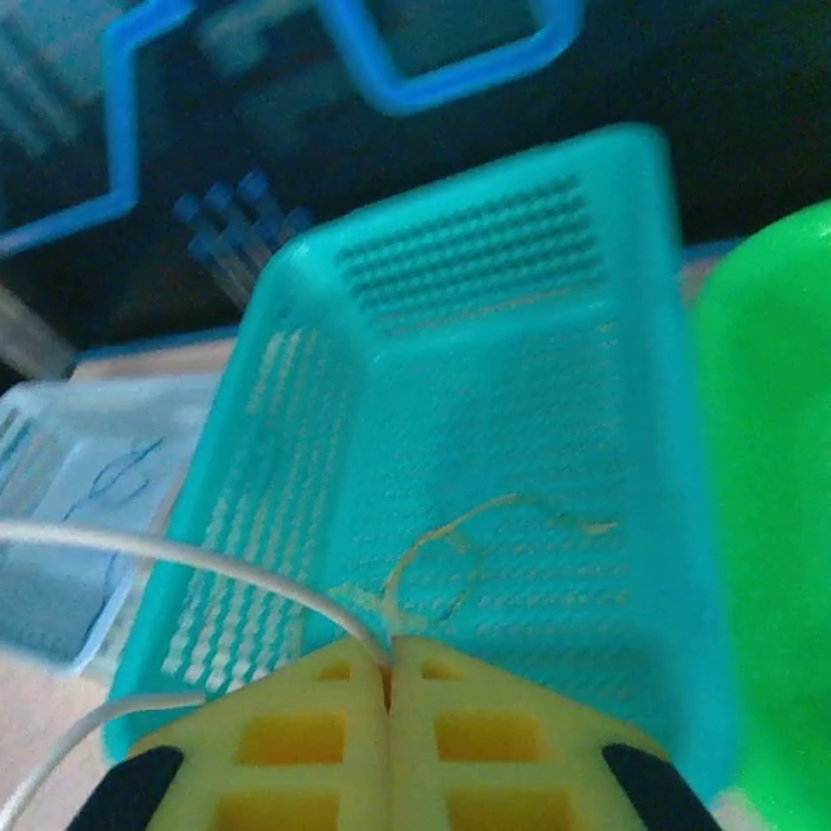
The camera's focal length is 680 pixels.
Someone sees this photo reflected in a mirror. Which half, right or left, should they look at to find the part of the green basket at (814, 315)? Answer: left
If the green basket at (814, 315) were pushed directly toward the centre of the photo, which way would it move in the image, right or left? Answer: left
